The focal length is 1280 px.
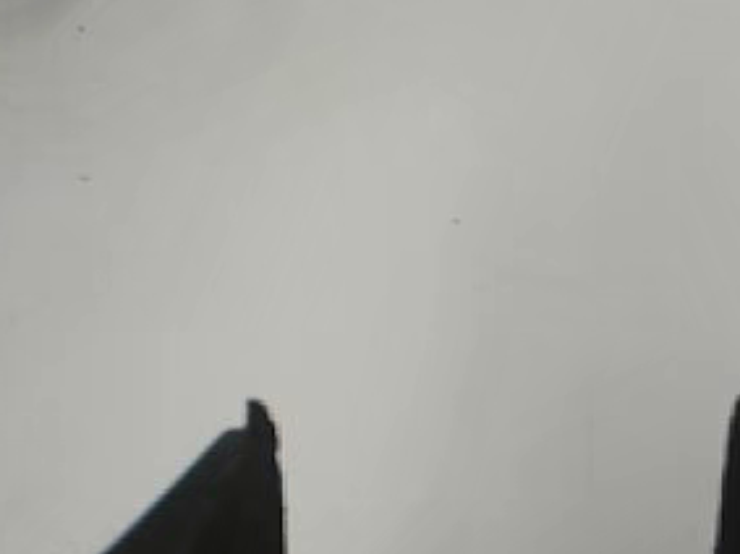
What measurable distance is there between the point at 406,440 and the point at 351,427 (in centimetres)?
1.6

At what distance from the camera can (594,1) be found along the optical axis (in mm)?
460

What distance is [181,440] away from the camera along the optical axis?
1.214 ft

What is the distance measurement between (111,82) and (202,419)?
13.1 cm

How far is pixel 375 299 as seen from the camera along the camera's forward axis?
0.39 m

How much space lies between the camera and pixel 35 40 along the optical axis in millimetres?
451

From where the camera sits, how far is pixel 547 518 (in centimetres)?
35.5

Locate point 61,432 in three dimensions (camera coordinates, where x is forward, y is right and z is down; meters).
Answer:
(0.372, -0.085, 0.043)

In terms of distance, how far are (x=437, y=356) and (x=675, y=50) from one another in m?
0.15

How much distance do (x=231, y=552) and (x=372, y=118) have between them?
34.1cm

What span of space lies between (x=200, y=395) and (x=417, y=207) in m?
0.09

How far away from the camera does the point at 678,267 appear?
1.304ft

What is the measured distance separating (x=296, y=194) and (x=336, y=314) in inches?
1.85

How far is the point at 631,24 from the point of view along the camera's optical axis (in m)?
0.45

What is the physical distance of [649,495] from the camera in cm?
35.7

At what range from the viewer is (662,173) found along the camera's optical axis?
418 mm

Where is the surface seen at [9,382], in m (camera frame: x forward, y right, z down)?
(0.381, -0.101, 0.030)

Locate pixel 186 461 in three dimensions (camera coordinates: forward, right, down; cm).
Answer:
(36.7, -5.0, 5.1)
